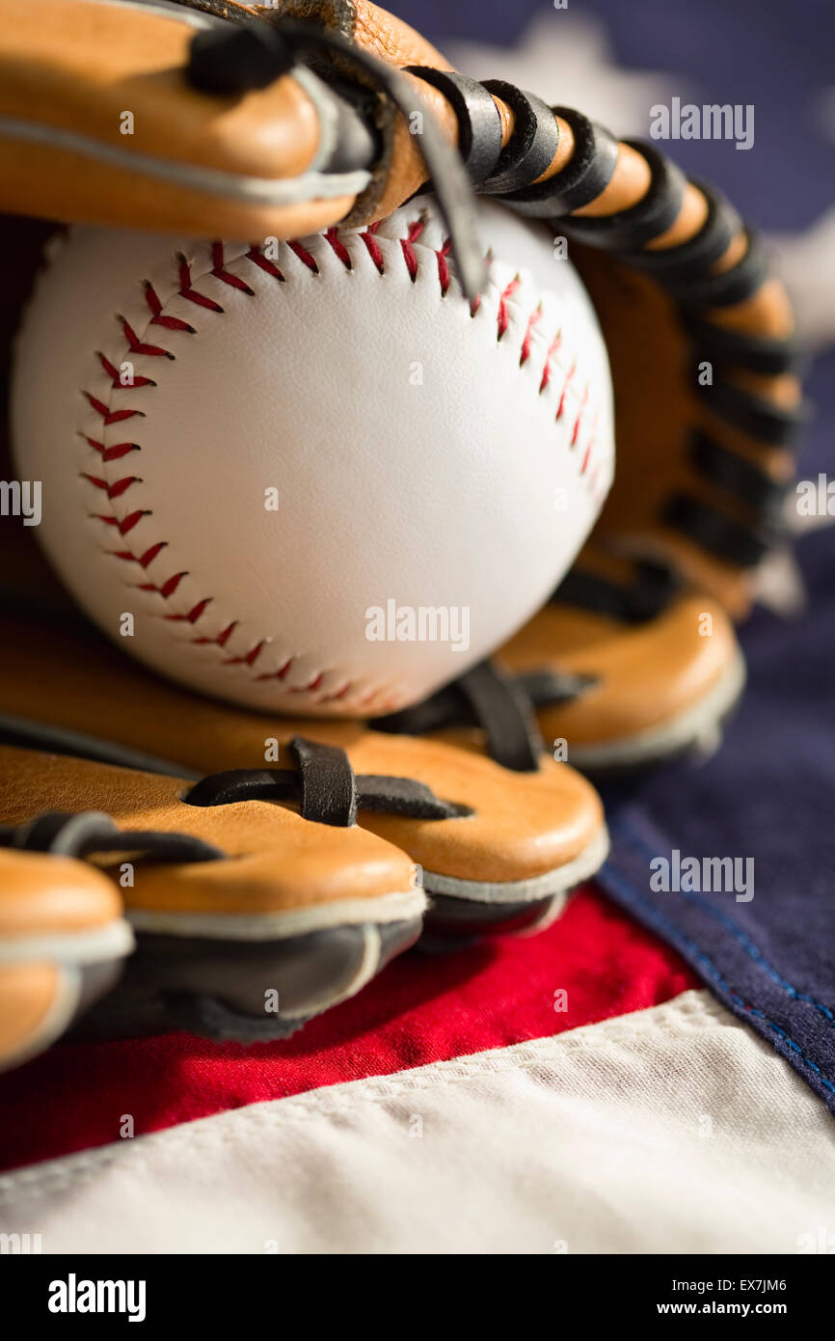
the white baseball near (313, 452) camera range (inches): 8.4
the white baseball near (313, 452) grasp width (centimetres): 7.4
